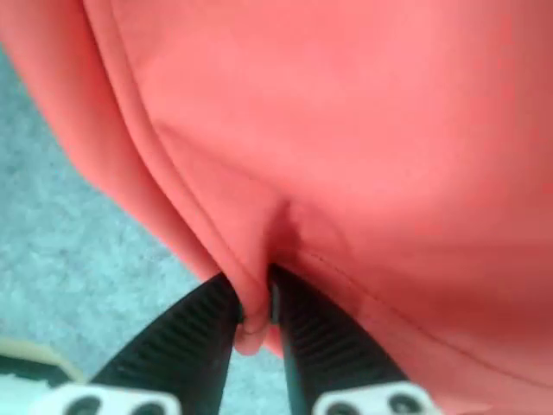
farther from camera (point <125, 283> vs point <107, 186>)	point <125, 283>
point <380, 260> z distance from camera	125 mm
point <498, 252> z-depth	118 mm
